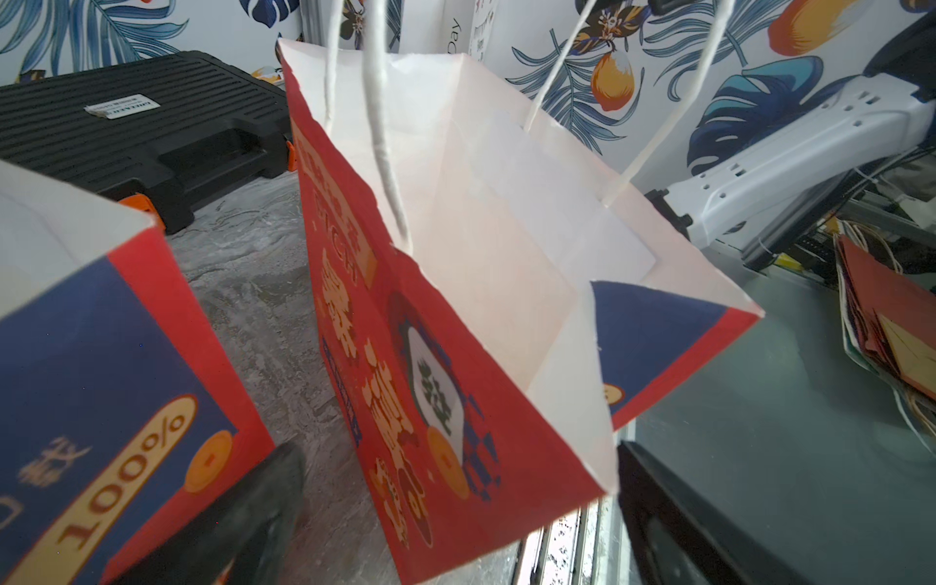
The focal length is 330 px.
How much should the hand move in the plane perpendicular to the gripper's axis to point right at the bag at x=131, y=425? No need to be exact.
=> 0.09 m to the left / 0.01 m up
